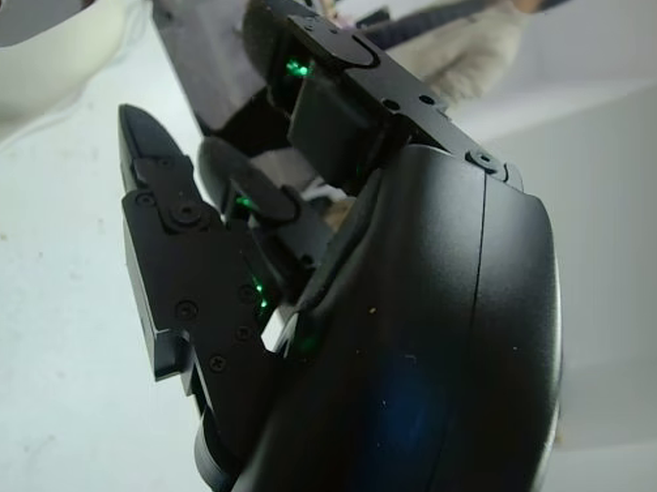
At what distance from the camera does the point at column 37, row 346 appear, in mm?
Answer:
239mm
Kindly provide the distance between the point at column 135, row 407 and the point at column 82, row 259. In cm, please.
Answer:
12.7cm
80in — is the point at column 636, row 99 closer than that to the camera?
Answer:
No
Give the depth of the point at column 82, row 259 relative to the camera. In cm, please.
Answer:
28.9cm
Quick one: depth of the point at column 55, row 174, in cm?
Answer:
28.4cm
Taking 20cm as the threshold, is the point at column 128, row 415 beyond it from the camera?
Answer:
Yes
